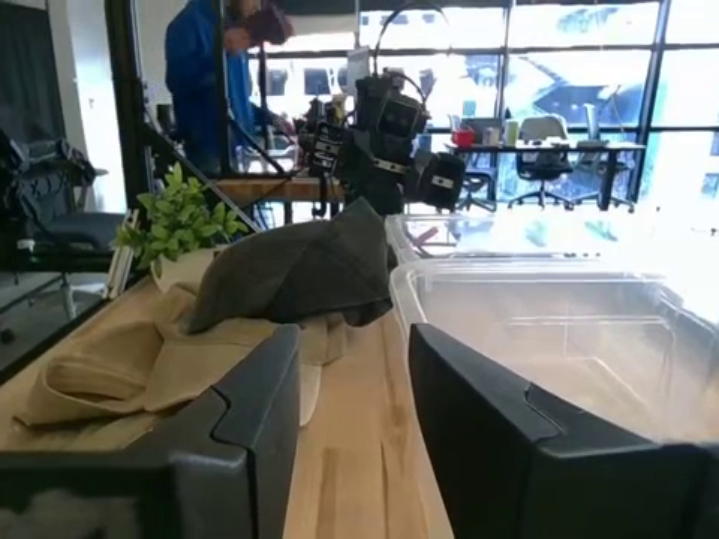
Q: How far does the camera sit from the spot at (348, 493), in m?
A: 0.333
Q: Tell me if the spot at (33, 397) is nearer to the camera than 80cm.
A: yes
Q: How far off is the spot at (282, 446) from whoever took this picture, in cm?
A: 7.9
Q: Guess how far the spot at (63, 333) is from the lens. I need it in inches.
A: 22.0
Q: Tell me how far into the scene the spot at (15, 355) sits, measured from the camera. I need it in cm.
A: 225.5
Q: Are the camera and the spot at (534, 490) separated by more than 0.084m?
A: no
